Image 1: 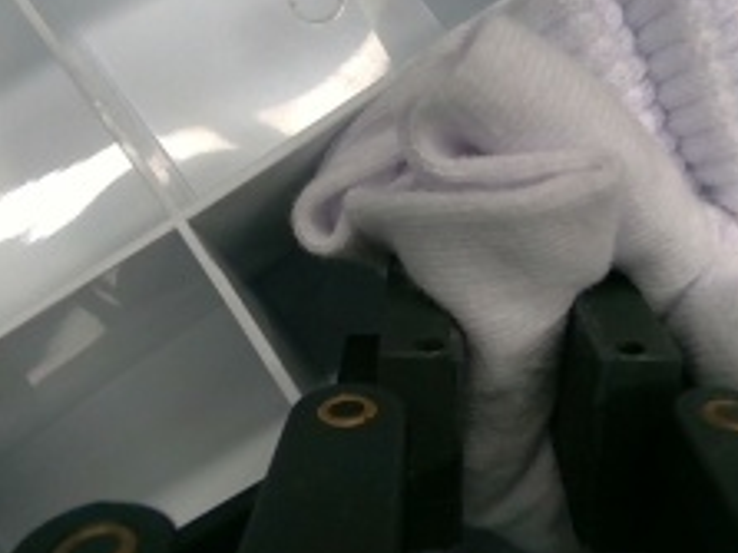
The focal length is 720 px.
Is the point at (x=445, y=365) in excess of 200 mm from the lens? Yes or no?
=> no
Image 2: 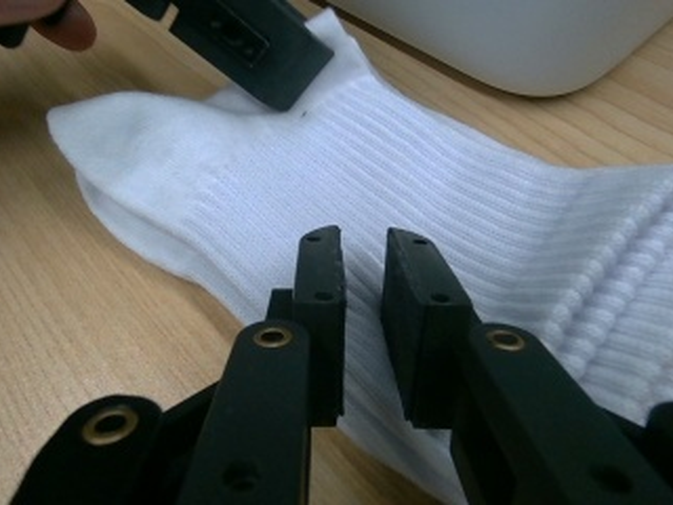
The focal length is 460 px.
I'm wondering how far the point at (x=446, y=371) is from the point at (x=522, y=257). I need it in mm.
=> 48
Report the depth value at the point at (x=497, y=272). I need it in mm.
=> 109
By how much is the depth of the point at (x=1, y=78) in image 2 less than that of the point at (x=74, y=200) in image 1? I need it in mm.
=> 44
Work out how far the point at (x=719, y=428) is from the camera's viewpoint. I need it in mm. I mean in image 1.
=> 66
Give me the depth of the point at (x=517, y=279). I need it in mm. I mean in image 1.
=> 86
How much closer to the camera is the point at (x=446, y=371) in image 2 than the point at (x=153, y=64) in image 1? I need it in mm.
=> 148
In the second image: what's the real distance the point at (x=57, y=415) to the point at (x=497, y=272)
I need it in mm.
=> 111
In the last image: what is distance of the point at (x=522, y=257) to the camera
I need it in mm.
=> 110
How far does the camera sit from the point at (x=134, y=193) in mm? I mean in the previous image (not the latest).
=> 226
